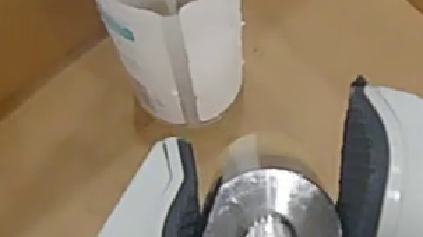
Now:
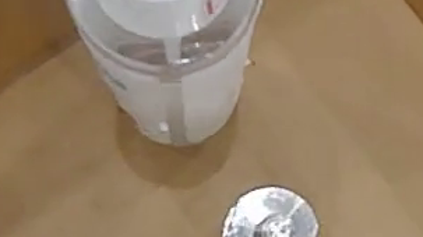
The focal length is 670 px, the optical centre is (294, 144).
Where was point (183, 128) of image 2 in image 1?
[192, 96]
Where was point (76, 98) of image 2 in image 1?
[96, 96]
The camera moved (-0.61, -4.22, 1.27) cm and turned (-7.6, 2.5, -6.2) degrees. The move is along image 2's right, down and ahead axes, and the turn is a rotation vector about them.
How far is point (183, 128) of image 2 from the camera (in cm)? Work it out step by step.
Same point in image 1: (192, 96)
Lens distortion: small
Corrected for the turn = (192, 96) rotated by (7.6, -2.5, 6.2) degrees = (170, -8)
Parallax in y = -8 - 128 = -136 px
Pixels from centre = -8 - 144 = -152 px
Depth = (focal length · move down - pixels from centre · move ahead) / parallax = (670 · (-4.22) - (-152) · 1.27) / (-136) = (-2827.4 - (-193.04)) / (-136) = -2634.36 / (-136) = 19.4 cm
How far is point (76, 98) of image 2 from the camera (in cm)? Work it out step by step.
Same point in image 1: (96, 96)
Lens distortion: small
Corrected for the turn = (96, 96) rotated by (7.6, -2.5, 6.2) degrees = (71, -20)
Parallax in y = -20 - 98 = -118 px
Pixels from centre = -20 - 144 = -164 px
Depth = (focal length · move down - pixels from centre · move ahead) / parallax = (670 · (-4.22) - (-164) · 1.27) / (-118) = (-2827.4 - (-208.28)) / (-118) = -2619.12 / (-118) = 22.2 cm
